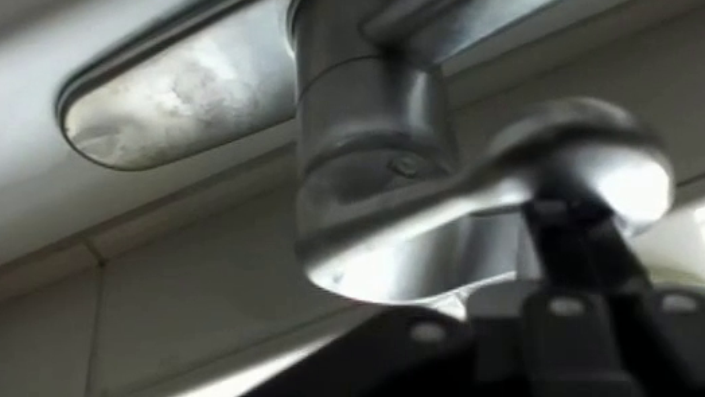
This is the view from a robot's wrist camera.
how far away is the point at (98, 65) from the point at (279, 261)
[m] 0.102 metres
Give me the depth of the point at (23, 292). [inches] 17.7 inches
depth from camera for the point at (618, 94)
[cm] 36.0 centimetres
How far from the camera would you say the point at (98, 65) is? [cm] 36.7 centimetres
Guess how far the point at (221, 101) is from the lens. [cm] 37.7 centimetres
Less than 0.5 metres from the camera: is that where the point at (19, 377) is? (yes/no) yes
